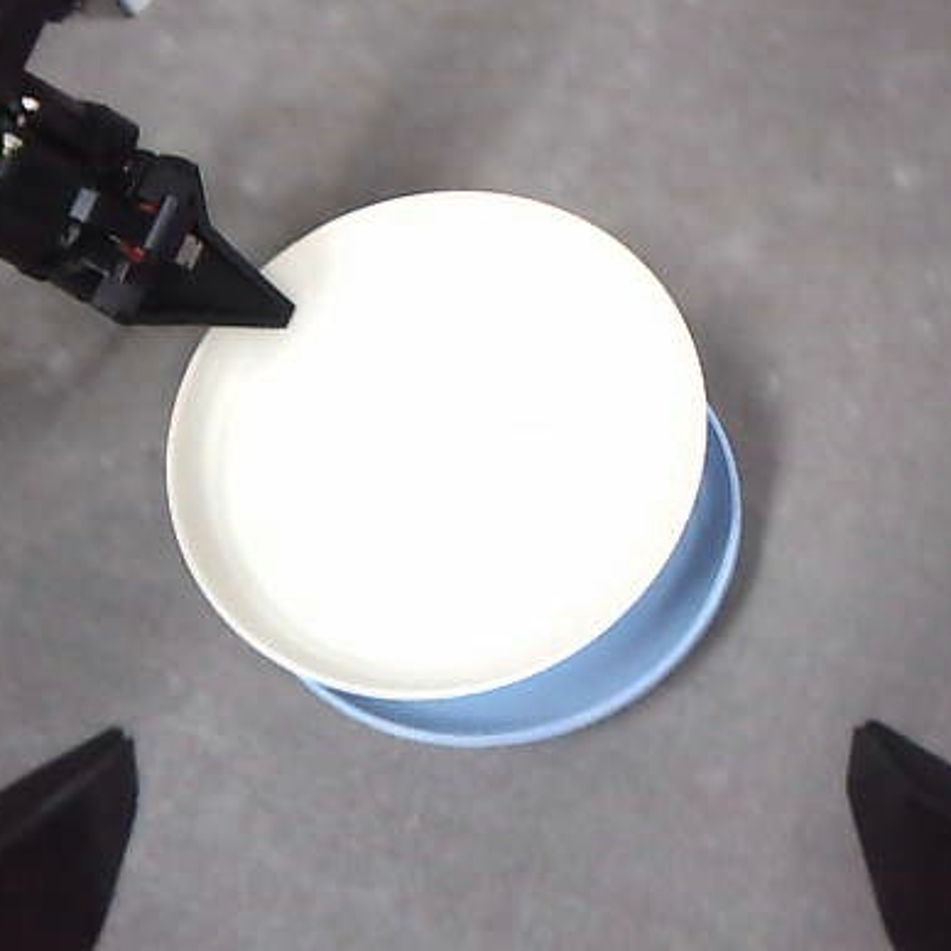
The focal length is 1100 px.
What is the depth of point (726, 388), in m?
0.48
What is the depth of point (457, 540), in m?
0.42
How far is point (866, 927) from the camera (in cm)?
37.0
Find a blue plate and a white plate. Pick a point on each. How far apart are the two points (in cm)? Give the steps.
Blue plate: at (616, 670), depth: about 41.0 cm
White plate: at (437, 476), depth: about 43.4 cm
Offset across the image: about 9.9 cm
Depth offset = 43.4 - 41.0 = 2.4 cm
Distance = sqrt(offset across the image^2 + depth offset^2) = sqrt(9.9^2 + 2.4^2) = 10.2 cm
